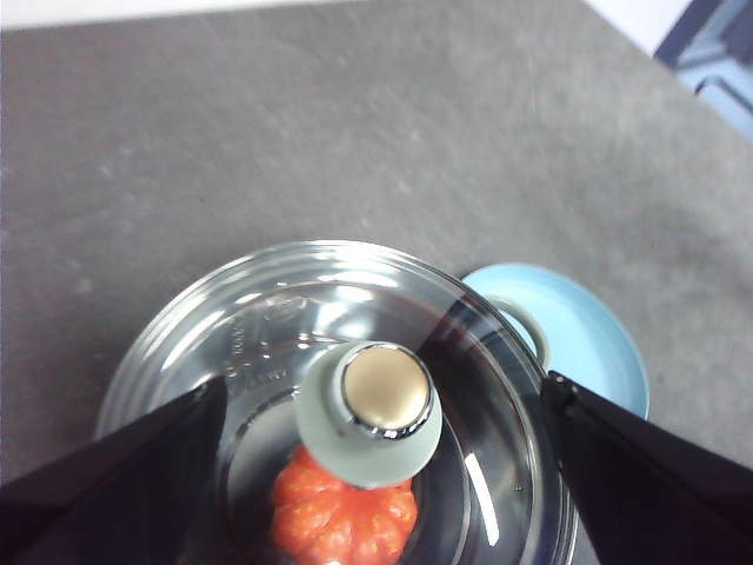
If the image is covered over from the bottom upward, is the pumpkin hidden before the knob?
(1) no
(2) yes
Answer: (2)
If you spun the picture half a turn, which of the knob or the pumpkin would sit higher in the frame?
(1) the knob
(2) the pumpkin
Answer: (2)
